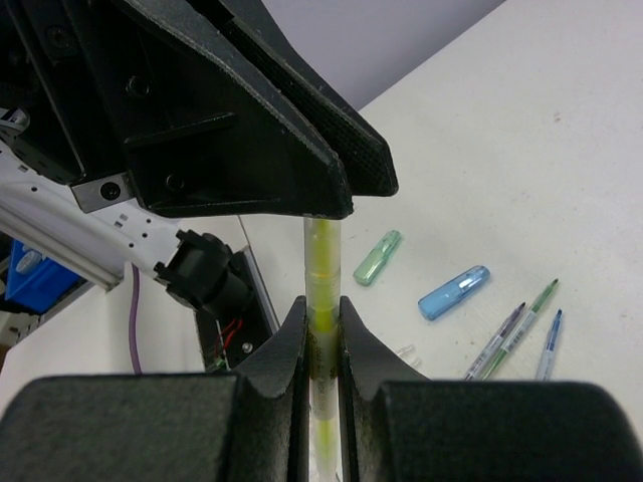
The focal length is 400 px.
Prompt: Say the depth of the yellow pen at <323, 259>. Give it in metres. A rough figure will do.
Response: about 0.10 m

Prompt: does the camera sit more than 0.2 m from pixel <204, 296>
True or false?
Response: true

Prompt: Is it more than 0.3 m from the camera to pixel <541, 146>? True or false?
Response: true

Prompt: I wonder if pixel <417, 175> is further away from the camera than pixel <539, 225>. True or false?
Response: true

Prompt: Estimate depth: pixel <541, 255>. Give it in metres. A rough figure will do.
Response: about 0.42 m

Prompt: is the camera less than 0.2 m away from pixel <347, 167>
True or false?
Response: true

